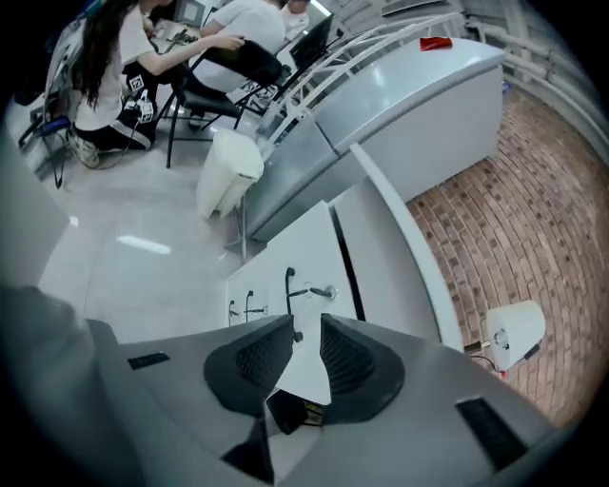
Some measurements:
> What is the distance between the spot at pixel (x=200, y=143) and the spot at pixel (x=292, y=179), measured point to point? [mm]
About 960 millimeters.
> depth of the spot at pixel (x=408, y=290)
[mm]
Roughly 122 millimeters.
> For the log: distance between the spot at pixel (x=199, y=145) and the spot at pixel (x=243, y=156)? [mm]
Best guess: 725 millimeters.
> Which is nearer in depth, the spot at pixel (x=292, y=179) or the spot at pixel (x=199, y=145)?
Looks like the spot at pixel (x=292, y=179).
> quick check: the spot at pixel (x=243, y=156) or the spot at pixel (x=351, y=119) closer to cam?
The spot at pixel (x=351, y=119) is the nearer one.
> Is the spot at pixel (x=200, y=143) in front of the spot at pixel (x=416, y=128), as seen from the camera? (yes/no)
No.
